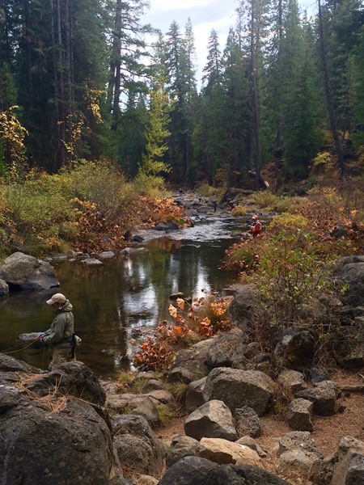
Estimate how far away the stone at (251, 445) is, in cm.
428.5
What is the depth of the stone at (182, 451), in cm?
402.3
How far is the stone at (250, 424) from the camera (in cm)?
492.2
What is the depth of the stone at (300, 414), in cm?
490.6
